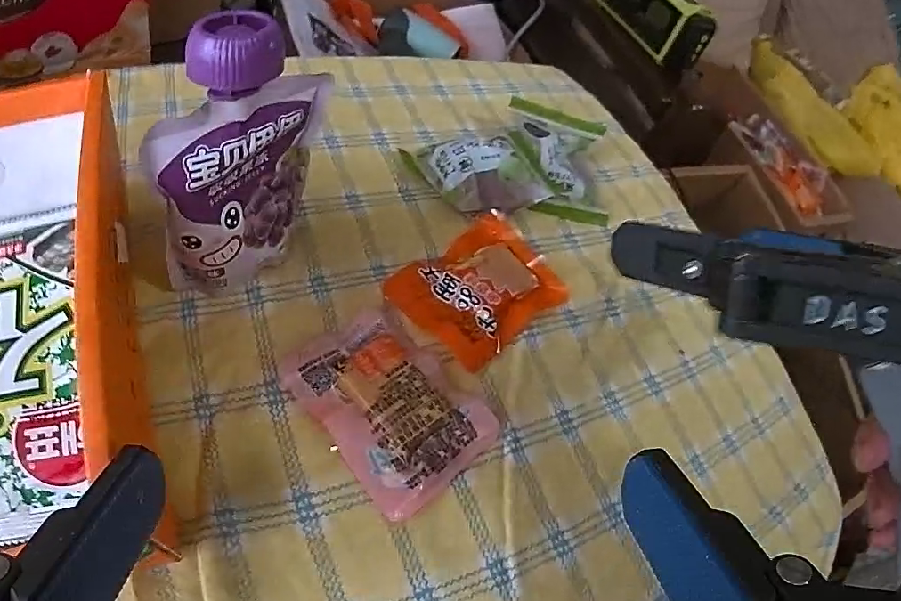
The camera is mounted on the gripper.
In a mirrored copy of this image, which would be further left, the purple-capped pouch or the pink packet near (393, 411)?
the pink packet
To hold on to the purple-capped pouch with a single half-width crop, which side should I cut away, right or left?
right
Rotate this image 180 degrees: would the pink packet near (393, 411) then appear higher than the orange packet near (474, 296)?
yes
